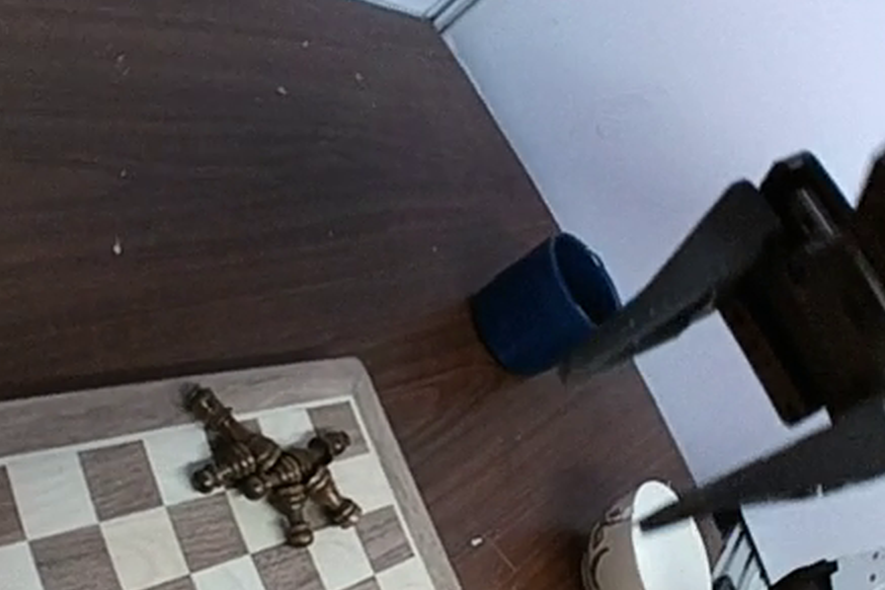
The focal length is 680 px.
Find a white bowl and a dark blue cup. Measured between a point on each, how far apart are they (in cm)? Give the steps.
White bowl: at (626, 558), depth ~ 43.3 cm
Dark blue cup: at (553, 295), depth ~ 47.2 cm
Gap in the image plane ~ 18.4 cm
Depth gap = 47.2 - 43.3 = 3.9 cm
Distance = sqrt(gap in the image plane**2 + depth gap**2) = sqrt(18.4**2 + 3.9**2) = 18.8 cm
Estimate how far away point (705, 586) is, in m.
0.487
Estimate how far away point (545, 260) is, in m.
0.475
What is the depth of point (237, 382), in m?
0.314
